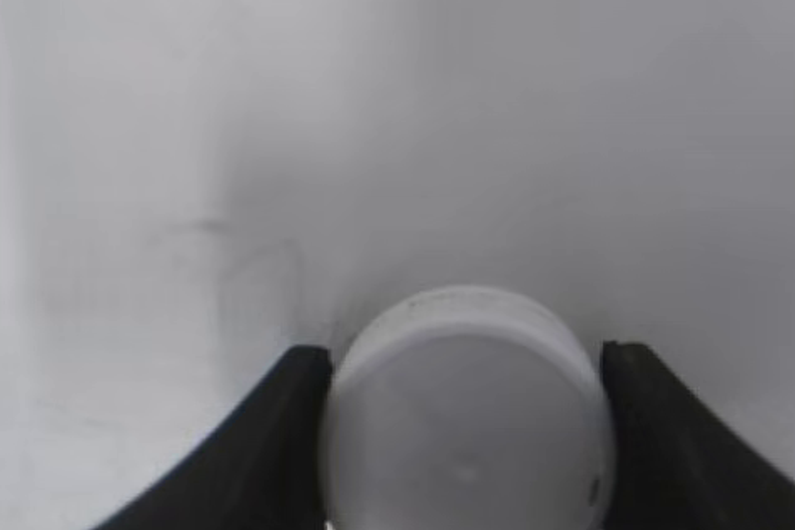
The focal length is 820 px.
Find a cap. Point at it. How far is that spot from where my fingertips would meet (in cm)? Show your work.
Where the fingertips would meet: pixel (468, 407), depth: about 12.1 cm
Cap: pixel (465, 445), depth: about 10.2 cm
Ahead = object depth - fingertip depth = 10.2 - 12.1 = -1.9 cm
Right of the fingertips: about 0.0 cm
Down from the fingertips: about 0.1 cm
Distance = sqrt(ahead^2 + right^2 + down^2) = sqrt((-1.9)^2 + 0.0^2 + 0.1^2) = 1.9 cm
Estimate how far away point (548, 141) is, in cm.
11.6
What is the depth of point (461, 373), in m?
0.101
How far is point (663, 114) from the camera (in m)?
0.114
